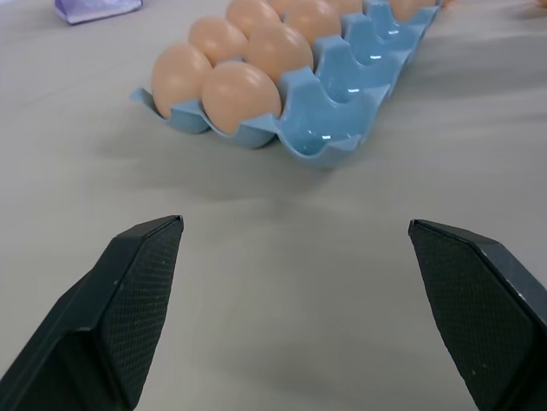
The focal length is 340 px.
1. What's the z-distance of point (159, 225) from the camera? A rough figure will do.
I'd estimate 0.09 m.
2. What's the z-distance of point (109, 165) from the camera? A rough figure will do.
I'd estimate 0.22 m.
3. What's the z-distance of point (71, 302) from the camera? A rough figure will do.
I'd estimate 0.06 m.
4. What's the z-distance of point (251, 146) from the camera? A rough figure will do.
I'd estimate 0.21 m.
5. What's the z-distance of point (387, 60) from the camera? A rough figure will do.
I'd estimate 0.22 m.
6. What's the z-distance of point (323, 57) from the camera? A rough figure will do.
I'd estimate 0.22 m.
